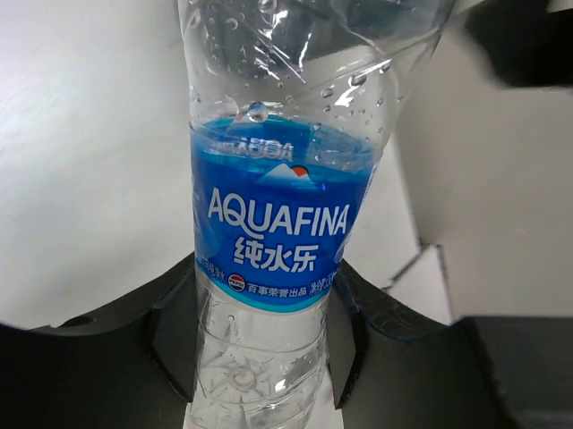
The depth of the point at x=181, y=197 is 41.9 centimeters.
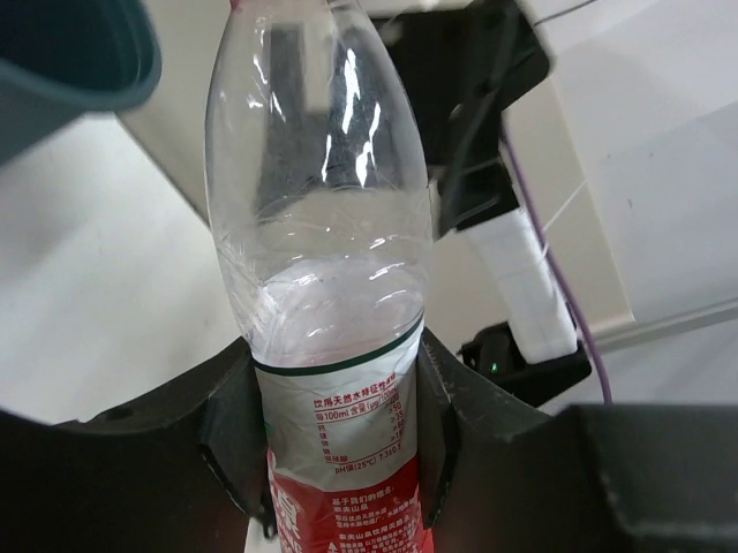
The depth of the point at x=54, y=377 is 45.3 centimeters.
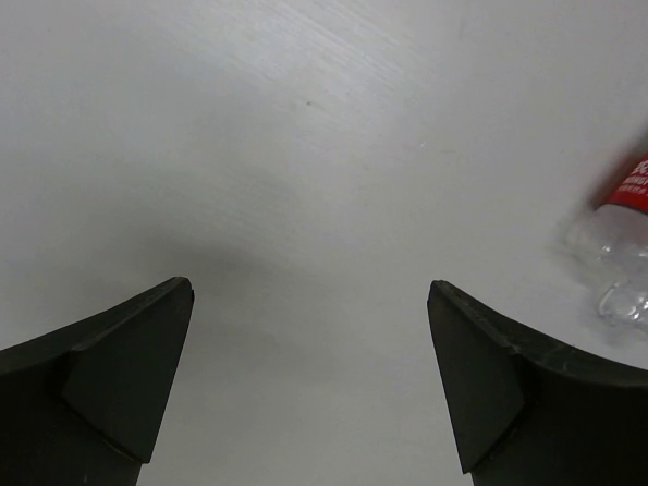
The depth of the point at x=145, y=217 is 25.8 centimeters.
